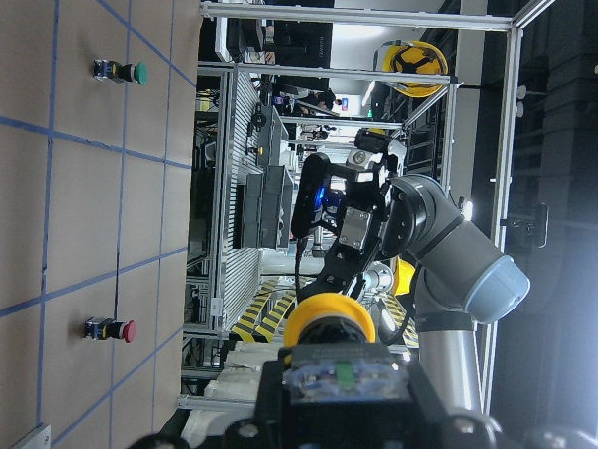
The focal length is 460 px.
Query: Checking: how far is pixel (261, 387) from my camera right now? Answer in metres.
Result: approximately 0.14 m
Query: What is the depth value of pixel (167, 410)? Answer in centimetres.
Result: approximately 130 cm
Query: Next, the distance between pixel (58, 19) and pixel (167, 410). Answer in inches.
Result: approximately 41 in
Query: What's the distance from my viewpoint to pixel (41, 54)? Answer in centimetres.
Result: approximately 62 cm
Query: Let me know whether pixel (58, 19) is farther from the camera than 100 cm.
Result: nope
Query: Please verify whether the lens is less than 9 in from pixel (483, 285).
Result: nope
